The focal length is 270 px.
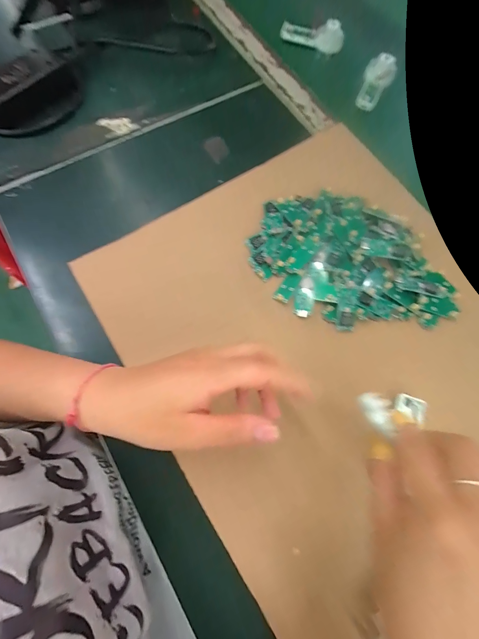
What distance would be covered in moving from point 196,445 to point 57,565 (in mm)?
110

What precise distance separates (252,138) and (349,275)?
31.0 cm

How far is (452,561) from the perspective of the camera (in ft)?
0.395

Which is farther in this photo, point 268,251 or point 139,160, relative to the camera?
point 139,160

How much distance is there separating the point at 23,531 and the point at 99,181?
387 mm

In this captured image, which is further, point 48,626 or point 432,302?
point 432,302

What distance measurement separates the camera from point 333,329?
11.22 inches

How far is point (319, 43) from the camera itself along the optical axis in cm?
41.7

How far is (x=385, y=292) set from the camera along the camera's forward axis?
0.943ft

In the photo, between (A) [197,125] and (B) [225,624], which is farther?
(A) [197,125]

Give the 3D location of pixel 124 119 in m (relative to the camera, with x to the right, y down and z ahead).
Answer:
(-0.148, -0.258, 0.344)

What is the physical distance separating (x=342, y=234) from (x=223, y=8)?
441mm

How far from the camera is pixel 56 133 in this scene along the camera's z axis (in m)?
0.341

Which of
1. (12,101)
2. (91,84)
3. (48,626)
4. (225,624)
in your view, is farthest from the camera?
(91,84)

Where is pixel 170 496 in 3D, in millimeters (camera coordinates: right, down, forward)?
(-66, 170, 256)

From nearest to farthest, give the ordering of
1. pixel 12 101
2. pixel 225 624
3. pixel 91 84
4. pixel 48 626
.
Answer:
pixel 48 626
pixel 225 624
pixel 12 101
pixel 91 84

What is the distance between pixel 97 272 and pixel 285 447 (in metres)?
0.275

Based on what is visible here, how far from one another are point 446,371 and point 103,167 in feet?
1.567

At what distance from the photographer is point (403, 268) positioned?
0.300 m

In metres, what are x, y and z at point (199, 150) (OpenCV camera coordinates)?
(-0.062, -0.261, 0.413)

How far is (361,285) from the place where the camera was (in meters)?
0.284

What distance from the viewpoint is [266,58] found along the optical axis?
39.4 centimetres

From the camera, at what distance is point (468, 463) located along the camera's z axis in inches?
5.69
